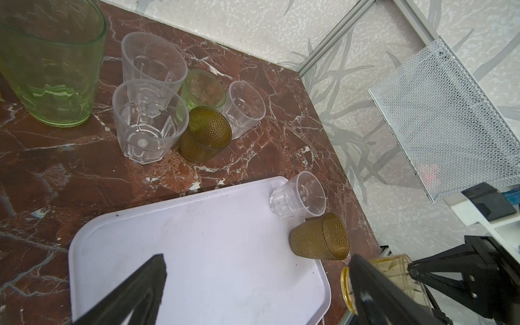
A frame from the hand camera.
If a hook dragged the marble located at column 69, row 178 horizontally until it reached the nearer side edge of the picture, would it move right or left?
Left
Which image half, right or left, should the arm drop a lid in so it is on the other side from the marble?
Right
